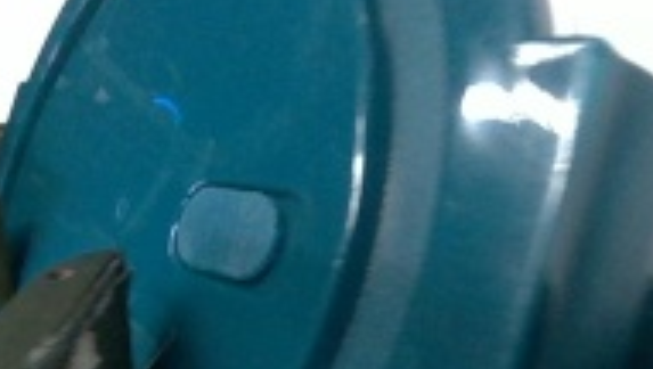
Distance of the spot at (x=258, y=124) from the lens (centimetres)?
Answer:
9.8
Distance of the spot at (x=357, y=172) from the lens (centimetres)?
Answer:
8.0
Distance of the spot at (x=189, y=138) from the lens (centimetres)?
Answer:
11.1
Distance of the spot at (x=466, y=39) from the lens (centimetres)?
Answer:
7.5
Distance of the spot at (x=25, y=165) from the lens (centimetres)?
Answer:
16.1
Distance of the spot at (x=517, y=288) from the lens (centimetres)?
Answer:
6.3
